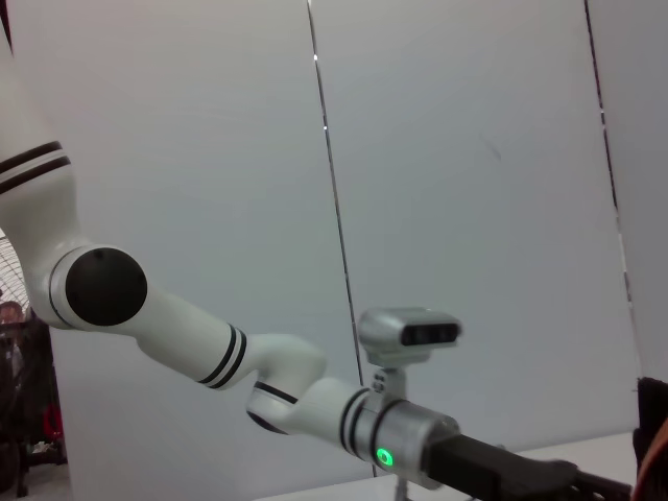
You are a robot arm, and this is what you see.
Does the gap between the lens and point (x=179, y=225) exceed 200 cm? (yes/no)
no
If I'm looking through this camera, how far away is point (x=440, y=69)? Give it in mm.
903 mm
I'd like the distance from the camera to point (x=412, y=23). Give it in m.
0.896 m
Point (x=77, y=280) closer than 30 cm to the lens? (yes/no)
no
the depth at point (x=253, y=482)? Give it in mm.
881 mm
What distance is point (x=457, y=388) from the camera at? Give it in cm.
91.8 cm
